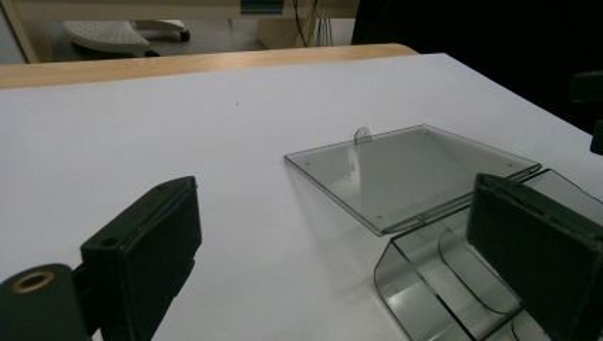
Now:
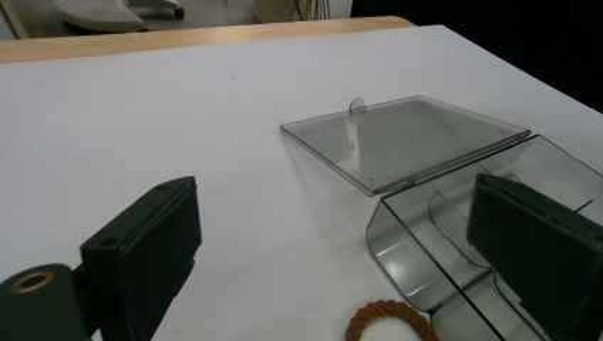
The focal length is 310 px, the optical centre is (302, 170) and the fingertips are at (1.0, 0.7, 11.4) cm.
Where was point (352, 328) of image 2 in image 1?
out of view
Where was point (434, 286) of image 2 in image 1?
[447, 335]
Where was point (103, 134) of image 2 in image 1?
[103, 162]
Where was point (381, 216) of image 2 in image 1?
[390, 257]
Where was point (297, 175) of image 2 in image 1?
[301, 208]
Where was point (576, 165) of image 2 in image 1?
[590, 201]
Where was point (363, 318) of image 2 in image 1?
out of view
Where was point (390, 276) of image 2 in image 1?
[400, 322]
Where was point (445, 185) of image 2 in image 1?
[456, 222]
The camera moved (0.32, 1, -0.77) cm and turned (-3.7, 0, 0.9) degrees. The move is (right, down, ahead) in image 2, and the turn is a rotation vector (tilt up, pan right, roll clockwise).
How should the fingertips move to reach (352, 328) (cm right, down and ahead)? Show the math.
Match in image 1: out of view, so can't triangulate
Depth ≈ 16.3 cm
Right of the camera = (x - centre x) * depth / focal length = (352 - 302) * 16.3 / 310 = 2.6 cm
Down from the camera = (y - centre y) * depth / focal length = (328 - 170) * 16.3 / 310 = 8.3 cm
Offset = (right, down, depth) - fingertips = (2.6, 8.3, 16.3) - (1.0, 0.7, 11.4) = (1.6, 7.6, 4.9) cm
Between the fingers? no
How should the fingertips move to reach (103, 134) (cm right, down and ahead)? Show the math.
Match in image 1: (103, 162)
Lens distortion: small, but there's too little parallax to triangulate reliably
Depth ≈ 24.2 cm
Right of the camera ≈ -15.7 cm
Down from the camera ≈ -2.9 cm
Offset = (right, down, depth) - fingertips = (-15.7, -2.9, 24.2) - (1.0, 0.7, 11.4) = (-16.7, -3.6, 12.8) cm
Between the fingers? no
